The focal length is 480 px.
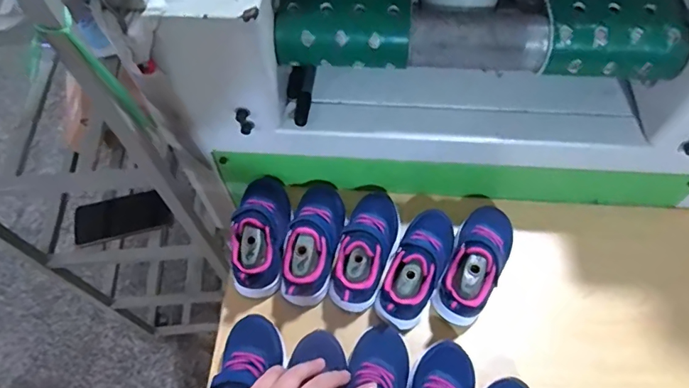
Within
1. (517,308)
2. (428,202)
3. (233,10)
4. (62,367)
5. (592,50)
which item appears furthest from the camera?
(62,367)

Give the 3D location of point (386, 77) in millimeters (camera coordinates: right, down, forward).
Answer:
(56, -154, 635)

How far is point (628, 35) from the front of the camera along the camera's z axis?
0.486 metres

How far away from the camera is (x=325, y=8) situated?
19.96 inches

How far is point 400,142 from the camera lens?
60.3 centimetres

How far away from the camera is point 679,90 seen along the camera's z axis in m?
0.501

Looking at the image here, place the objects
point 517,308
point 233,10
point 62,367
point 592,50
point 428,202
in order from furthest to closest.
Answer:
point 62,367
point 428,202
point 517,308
point 592,50
point 233,10

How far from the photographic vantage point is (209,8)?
445 mm

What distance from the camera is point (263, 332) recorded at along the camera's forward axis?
55.8 cm

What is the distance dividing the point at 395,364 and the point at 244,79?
1.149 ft

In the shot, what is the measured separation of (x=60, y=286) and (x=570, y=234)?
1376mm

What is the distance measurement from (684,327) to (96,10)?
0.735 metres

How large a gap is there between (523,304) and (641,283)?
0.506 feet

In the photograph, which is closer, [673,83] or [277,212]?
[673,83]

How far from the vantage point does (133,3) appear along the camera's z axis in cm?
42.5

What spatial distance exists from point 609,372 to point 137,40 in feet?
2.002

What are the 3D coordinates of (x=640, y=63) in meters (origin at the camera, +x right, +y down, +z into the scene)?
(0.305, -0.134, 0.497)

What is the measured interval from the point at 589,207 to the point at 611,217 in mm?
29

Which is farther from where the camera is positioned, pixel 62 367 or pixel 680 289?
pixel 62 367

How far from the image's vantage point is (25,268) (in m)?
1.433

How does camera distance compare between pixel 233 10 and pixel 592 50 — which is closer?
pixel 233 10

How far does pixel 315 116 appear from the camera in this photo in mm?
592

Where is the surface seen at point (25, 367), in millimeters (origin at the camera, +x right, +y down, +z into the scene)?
(-873, 476, 1324)
